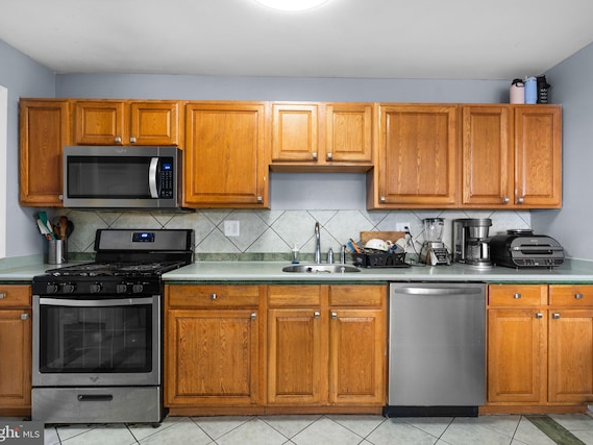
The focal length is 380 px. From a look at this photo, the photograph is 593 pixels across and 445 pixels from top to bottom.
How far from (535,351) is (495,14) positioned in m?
2.10

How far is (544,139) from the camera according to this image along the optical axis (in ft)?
8.99

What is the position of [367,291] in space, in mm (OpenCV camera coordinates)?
(454, 439, 2416)

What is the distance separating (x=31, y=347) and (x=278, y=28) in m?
2.52

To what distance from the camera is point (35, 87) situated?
2885mm

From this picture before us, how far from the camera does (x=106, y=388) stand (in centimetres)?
238

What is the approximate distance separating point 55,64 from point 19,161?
0.80 metres

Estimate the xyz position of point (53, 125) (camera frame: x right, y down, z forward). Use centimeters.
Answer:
(-174, -69, 276)

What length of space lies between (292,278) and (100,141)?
1704 millimetres

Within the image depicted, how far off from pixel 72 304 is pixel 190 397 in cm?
93

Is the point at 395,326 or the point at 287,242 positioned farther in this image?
the point at 287,242

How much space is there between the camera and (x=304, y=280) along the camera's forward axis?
2.42 m

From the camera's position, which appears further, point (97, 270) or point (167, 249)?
point (167, 249)

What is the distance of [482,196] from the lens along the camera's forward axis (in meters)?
2.76

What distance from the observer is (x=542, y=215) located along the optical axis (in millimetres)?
2966

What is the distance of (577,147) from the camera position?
8.62 ft

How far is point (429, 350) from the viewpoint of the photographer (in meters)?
2.38

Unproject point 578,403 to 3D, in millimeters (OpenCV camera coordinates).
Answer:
(1820, 1168, 2405)

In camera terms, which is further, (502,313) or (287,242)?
(287,242)

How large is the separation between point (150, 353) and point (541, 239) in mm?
2748

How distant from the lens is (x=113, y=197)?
270 cm
